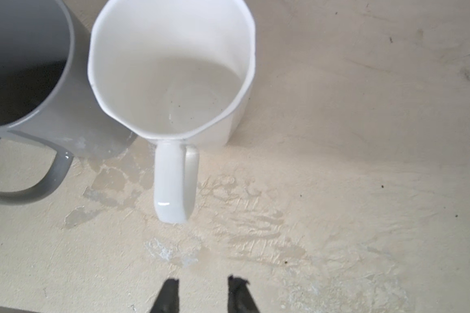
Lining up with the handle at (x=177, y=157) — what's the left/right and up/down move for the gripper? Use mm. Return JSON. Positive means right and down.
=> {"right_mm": -11, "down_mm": -20}
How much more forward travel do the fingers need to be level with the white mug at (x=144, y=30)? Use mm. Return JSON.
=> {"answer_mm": 113}
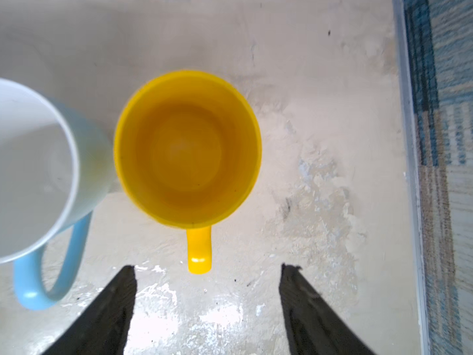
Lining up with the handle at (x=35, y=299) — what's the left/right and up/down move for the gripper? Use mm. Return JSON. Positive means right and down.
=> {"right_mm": -92, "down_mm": 31}
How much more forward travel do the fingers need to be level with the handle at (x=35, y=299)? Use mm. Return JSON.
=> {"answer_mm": 13}
